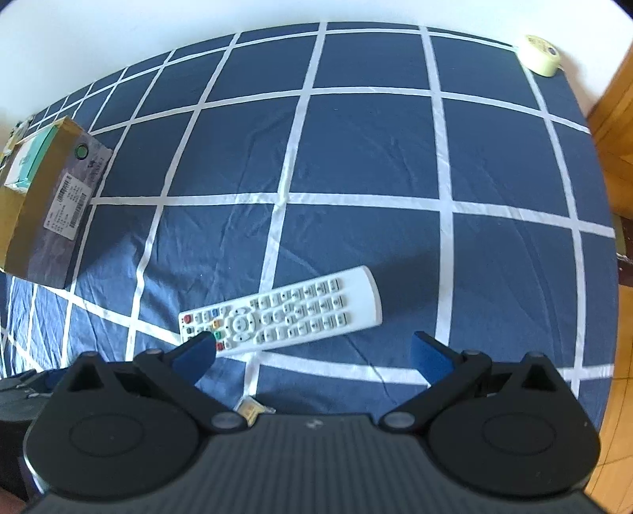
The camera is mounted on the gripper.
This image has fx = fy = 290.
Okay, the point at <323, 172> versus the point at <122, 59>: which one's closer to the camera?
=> the point at <323, 172>
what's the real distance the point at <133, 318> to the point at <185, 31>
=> 52.4cm
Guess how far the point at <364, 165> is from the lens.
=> 27.5cm
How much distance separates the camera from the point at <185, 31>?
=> 39.4cm
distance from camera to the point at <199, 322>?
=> 24.8cm
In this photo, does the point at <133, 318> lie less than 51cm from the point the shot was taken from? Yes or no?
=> yes
